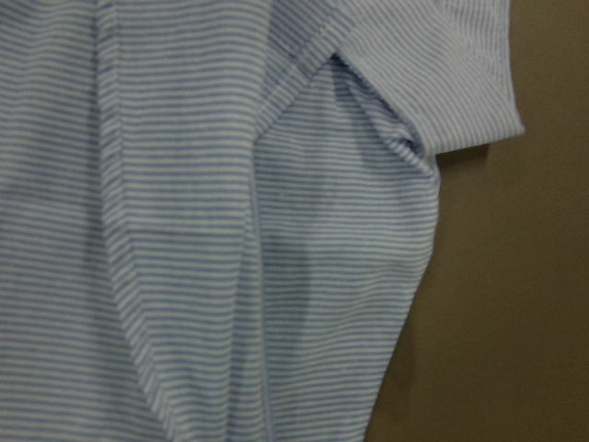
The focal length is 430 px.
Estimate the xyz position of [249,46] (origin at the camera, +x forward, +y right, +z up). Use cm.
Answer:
(12.9, -1.4, 5.2)

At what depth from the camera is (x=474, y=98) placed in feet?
0.56

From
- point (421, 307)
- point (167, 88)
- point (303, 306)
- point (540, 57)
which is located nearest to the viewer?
point (167, 88)

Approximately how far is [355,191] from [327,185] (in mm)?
12

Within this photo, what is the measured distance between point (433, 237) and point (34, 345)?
0.15 meters

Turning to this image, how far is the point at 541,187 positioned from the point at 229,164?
0.15 metres

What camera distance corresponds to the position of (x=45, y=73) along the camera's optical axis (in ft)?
0.46

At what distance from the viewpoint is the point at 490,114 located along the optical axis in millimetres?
170

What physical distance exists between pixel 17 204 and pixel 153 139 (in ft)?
0.16

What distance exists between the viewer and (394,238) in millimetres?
163

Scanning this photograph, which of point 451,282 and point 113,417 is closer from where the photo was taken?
point 113,417

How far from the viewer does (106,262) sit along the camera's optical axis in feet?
0.46

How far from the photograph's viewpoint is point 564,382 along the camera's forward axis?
189mm

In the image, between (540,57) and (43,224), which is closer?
(43,224)

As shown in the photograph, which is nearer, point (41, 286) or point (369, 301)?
point (41, 286)

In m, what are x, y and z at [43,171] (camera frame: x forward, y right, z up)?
(0.138, -0.082, 0.016)

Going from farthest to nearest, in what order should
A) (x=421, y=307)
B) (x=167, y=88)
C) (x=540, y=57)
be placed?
(x=540, y=57)
(x=421, y=307)
(x=167, y=88)

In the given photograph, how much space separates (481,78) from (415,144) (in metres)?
0.04

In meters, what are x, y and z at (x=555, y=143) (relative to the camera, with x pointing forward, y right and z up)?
(0.197, 0.121, 0.036)

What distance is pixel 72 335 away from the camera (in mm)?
138

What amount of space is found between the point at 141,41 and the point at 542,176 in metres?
0.18

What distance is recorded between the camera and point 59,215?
139 mm

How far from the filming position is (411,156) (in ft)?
0.54
